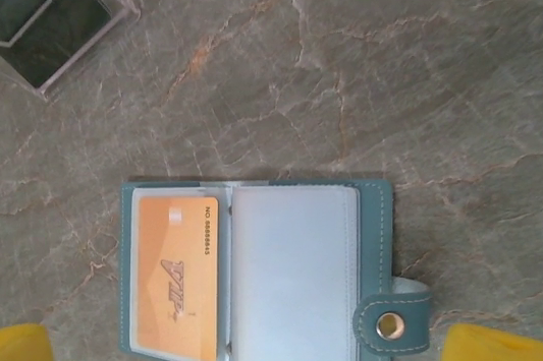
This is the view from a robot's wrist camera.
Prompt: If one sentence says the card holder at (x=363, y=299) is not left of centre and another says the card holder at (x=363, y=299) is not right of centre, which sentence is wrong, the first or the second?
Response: the second

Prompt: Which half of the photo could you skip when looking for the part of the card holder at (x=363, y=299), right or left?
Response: left

